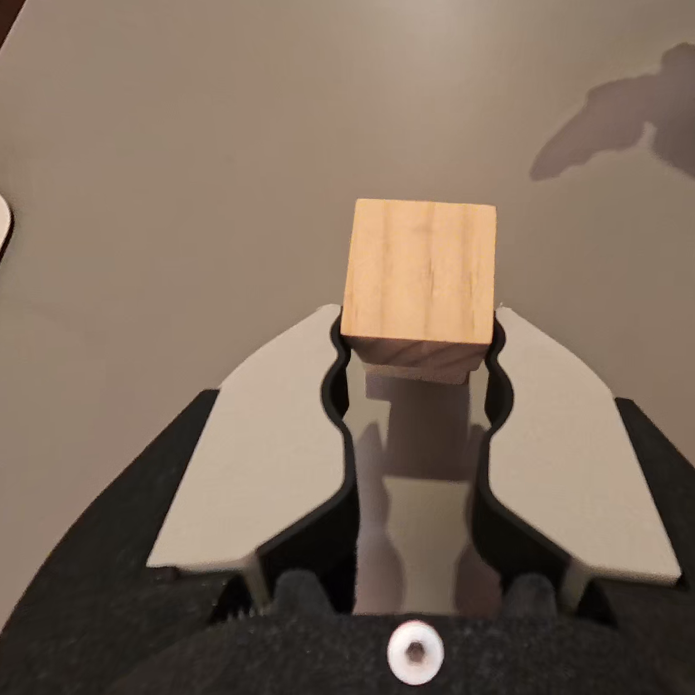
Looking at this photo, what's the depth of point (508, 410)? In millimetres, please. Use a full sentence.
Looking through the camera, point (508, 410) is about 88 millimetres away.
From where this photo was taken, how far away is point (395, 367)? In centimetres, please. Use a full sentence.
The z-distance from the camera to point (395, 367) is 15.0 centimetres.
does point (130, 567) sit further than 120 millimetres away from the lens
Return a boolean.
False
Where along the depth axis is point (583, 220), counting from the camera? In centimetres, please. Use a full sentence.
The range from the camera to point (583, 220) is 23.8 centimetres.
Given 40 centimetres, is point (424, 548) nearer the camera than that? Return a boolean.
True
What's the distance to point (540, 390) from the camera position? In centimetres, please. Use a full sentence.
The distance between the lens and point (540, 390) is 8.8 centimetres.
